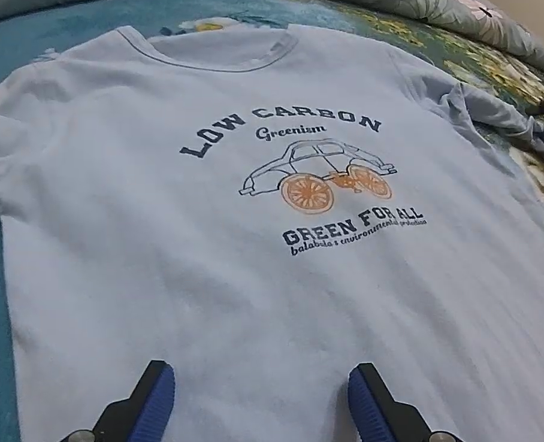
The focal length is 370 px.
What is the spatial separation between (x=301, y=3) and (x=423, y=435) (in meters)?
0.52

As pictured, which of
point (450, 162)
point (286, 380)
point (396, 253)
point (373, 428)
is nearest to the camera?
point (373, 428)

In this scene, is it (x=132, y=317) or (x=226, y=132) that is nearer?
(x=132, y=317)

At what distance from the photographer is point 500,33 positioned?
63.7 centimetres

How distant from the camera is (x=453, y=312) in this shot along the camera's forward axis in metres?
0.15

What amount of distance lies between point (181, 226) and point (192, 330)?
4.7 centimetres

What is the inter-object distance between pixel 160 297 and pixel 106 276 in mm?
24

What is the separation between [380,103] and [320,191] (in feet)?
0.40

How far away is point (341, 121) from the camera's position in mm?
230

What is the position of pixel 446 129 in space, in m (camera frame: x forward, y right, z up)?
(0.275, 0.144, 0.079)

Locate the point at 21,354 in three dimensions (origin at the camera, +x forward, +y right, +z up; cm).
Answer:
(10.1, -8.8, -4.4)

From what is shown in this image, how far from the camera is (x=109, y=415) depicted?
7.7cm

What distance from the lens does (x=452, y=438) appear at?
6.9 cm

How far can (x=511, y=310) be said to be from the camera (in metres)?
0.16

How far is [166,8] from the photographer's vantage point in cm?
36.2

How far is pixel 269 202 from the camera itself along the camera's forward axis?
0.554 feet

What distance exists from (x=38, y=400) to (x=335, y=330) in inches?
4.30

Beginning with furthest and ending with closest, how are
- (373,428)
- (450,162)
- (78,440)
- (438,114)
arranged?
(438,114) > (450,162) > (373,428) > (78,440)

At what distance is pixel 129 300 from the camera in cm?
12.4

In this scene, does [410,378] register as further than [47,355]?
Yes

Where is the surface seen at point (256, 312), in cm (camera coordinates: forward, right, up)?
(13.0, -0.5, -3.3)

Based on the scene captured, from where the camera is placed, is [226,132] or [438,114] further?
[438,114]

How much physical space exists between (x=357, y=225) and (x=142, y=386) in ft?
0.39
